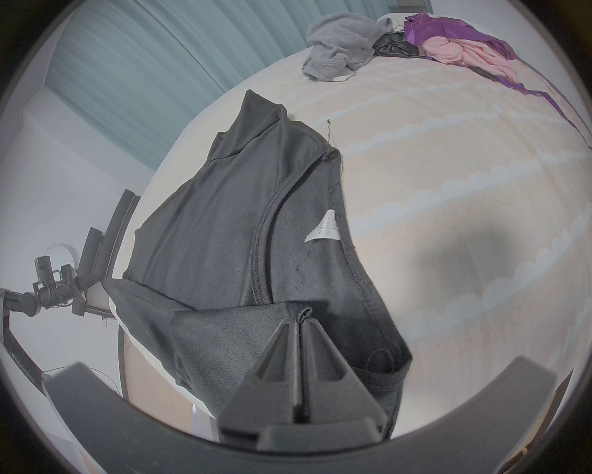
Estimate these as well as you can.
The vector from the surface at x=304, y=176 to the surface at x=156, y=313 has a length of 26cm.
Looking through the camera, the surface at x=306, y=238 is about 12cm away.
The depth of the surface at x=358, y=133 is 14cm.
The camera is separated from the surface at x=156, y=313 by 17cm.
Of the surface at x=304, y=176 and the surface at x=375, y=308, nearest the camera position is the surface at x=375, y=308.
